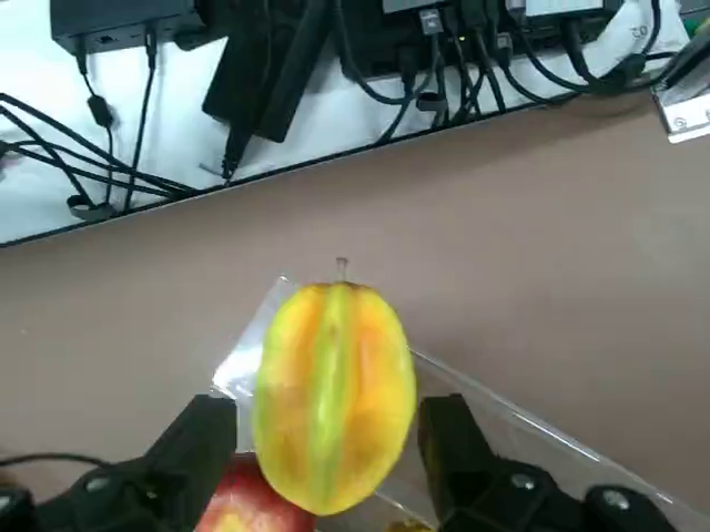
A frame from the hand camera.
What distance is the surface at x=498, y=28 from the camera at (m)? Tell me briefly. The z-distance from the camera to the surface at x=498, y=28 is 0.381 m.
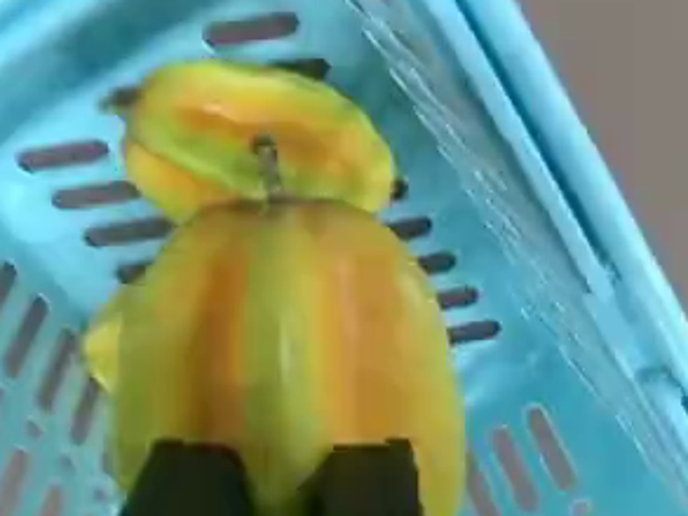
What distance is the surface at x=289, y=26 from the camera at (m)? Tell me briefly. The z-distance from the camera to the surface at x=289, y=26 is 0.356 m.
